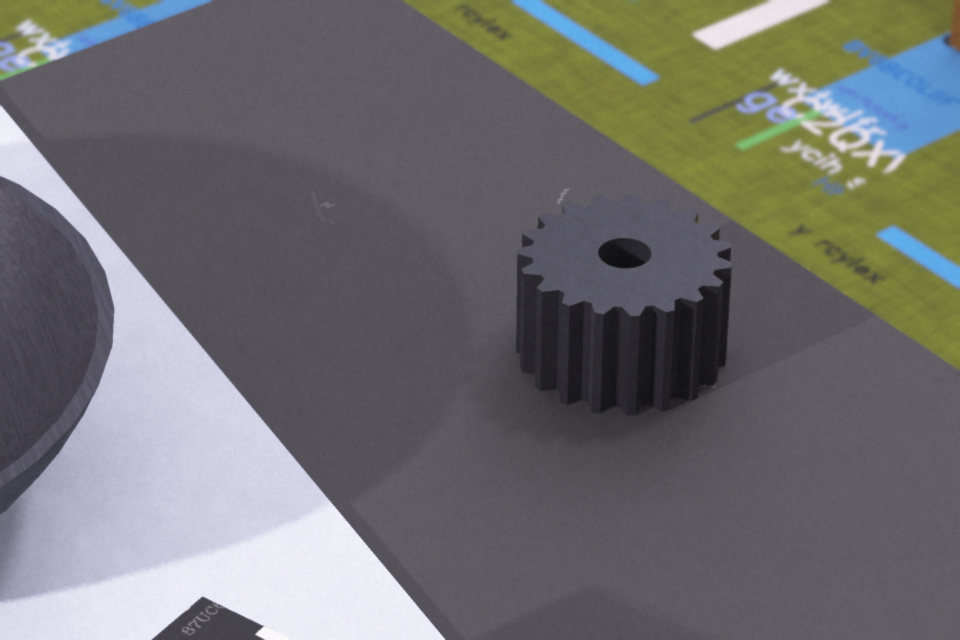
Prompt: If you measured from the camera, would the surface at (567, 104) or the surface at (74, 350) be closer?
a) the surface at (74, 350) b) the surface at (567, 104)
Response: a

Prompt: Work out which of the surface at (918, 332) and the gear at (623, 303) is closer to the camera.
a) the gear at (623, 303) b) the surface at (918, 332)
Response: a

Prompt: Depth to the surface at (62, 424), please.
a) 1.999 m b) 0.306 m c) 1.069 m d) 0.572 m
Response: d

